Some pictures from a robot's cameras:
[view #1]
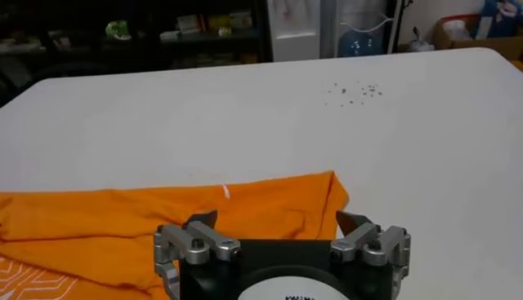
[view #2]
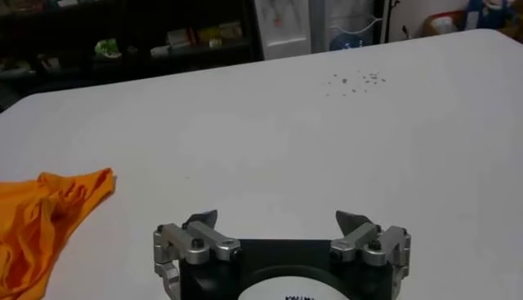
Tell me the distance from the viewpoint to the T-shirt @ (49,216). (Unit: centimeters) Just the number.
35.1

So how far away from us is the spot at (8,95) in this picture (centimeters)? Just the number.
219.4

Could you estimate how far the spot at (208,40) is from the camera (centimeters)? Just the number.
185.0

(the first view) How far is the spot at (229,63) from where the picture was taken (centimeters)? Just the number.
200.5

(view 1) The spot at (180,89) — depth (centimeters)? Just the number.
63.9

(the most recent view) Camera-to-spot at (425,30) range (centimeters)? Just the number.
183.1

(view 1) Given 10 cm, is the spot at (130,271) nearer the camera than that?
no

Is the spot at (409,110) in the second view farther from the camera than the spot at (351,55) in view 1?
no

